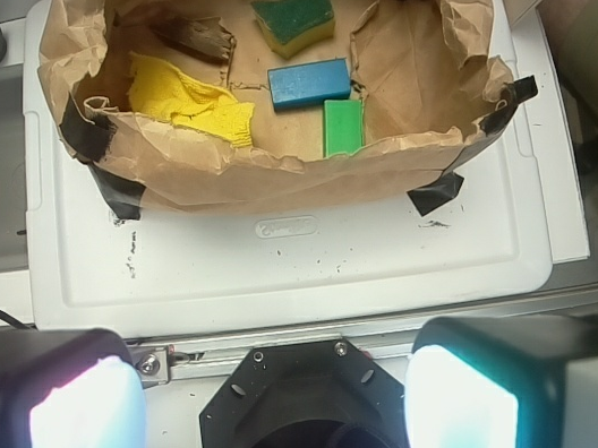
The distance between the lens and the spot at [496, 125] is 0.177 m.
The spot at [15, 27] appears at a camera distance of 0.292 m.
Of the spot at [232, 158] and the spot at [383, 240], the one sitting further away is the spot at [383, 240].
